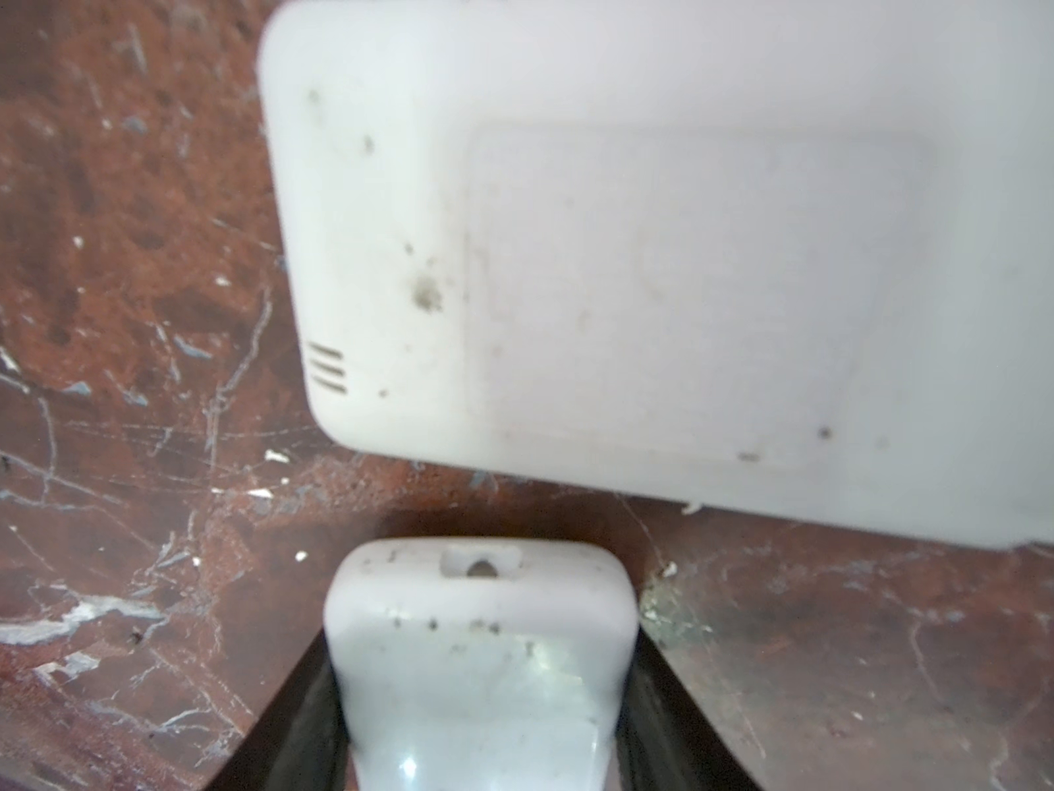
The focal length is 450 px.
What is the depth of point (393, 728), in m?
0.084
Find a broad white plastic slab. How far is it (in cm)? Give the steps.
Pixel: (479, 668)
Edge pixels: (332, 664), (629, 664)
Span in pixels = 629 − 332 = 297 px
Actual span ≈ 5.4 cm
Depth = focal length × actual span ÷ span in pixels = 450 × 5.4 ÷ 297 = 8.2 cm
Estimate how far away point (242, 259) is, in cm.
7.4
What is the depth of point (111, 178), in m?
0.072
